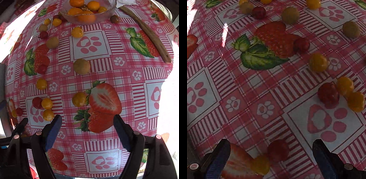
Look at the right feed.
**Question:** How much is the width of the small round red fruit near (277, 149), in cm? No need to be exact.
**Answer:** 2 centimetres.

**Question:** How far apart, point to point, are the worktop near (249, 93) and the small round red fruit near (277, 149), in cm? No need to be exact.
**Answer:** 7 centimetres.

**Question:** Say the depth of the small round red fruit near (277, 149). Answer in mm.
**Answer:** 114 millimetres.

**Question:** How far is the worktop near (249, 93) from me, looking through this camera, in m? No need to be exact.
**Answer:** 0.15 metres.

